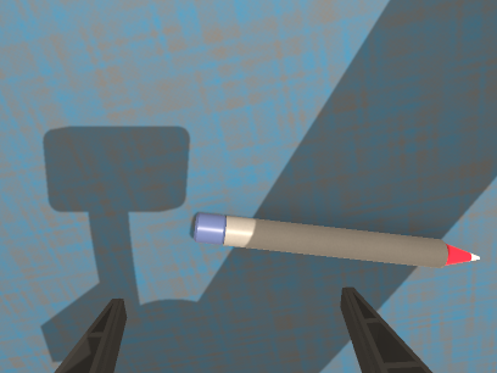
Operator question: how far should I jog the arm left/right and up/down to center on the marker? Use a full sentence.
To line the gripper up with the marker, it should move 0.037 m right and 0.005 m up.
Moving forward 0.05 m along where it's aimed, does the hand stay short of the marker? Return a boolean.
False
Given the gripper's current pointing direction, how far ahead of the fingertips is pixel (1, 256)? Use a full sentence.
Moving straight along its axis, the tool tip reaches the level of pixel (1, 256) after 0.040 m.
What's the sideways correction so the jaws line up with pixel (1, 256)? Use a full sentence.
Centering the tool tip on pixel (1, 256) calls for a sideways translation of 0.098 m left.
